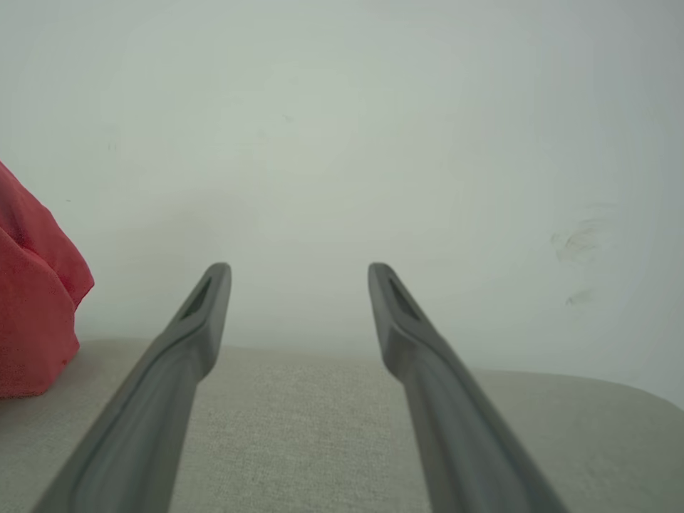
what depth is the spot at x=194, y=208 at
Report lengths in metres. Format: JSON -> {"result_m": 0.560}
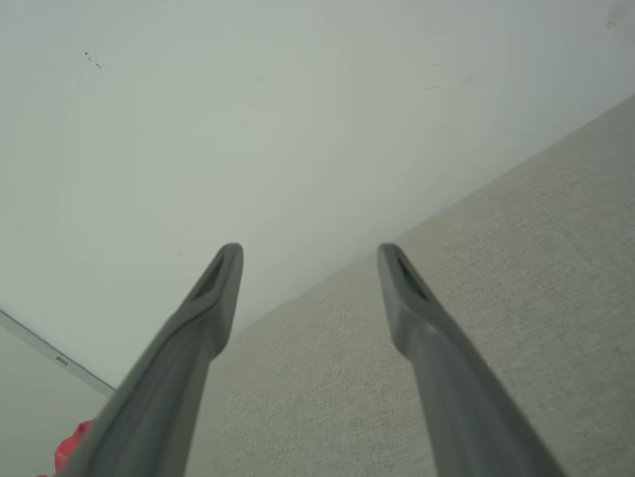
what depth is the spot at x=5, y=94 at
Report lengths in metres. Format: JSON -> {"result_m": 0.626}
